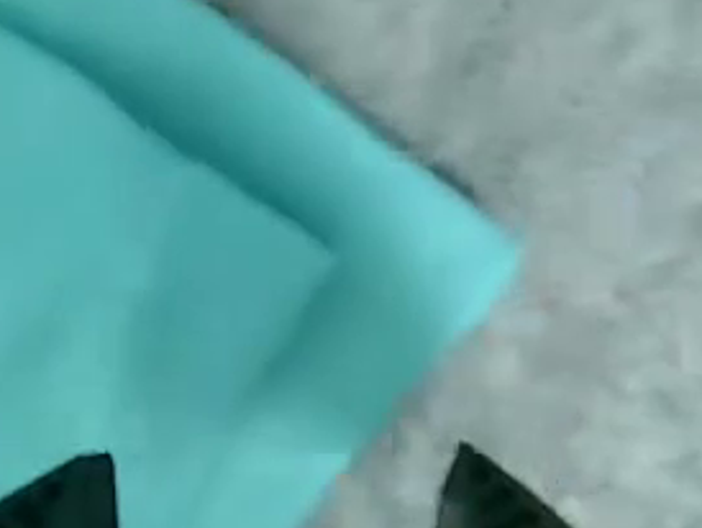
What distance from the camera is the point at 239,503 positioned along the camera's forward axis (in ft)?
0.464

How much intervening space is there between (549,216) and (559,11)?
0.070 feet

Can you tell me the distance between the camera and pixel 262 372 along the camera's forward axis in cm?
13.5

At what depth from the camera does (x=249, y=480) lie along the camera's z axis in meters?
0.140

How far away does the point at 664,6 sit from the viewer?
0.377ft

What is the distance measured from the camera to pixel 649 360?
0.444 ft

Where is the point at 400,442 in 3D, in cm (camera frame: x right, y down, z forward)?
(0.6, 2.1, 13.7)

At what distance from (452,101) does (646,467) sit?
53 mm

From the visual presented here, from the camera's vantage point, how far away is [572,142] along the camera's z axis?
0.395ft

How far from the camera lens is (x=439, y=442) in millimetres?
138

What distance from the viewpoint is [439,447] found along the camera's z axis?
0.138m

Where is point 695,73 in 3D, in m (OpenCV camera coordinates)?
(0.032, -0.018, 0.118)

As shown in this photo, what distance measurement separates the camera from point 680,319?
13.3 centimetres

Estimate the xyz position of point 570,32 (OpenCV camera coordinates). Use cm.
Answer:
(2.0, -2.2, 11.5)
